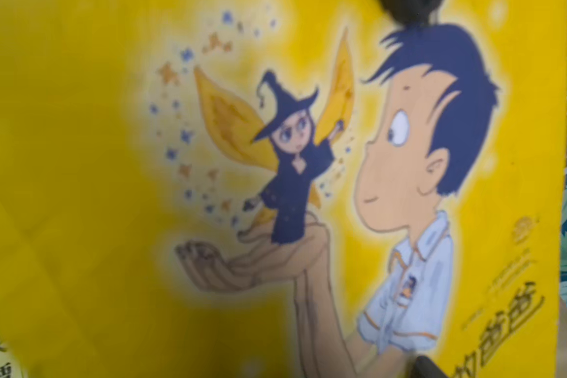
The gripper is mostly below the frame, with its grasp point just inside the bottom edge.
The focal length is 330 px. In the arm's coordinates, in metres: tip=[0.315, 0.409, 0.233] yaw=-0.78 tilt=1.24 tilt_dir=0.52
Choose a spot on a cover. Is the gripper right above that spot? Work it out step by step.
Cover: at (136, 155)
Going straight down, the gripper lands at: (267, 375)
Error right in the picture: about -0.058 m
Error up in the picture: about 0.014 m
Picture right, in the arm's axes = (cos(yaw), sin(yaw)) = (cos(-0.78), sin(-0.78)) = (0.711, -0.703)
Picture up, in the arm's axes = (-sin(yaw), cos(yaw)) = (0.703, 0.711)
Move = error right * picture right + error up * picture up = -0.058 * (0.711, -0.703) + 0.014 * (0.703, 0.711) = (-0.031, 0.051) m
New position = tip + move = (0.315, 0.409) + (-0.031, 0.051) = (0.284, 0.460) m
Length of the move = sqrt((-0.031)^2 + 0.051^2) = 0.060 m
Lined up (within 0.02 m)? 0.060 >= 0.02, so no
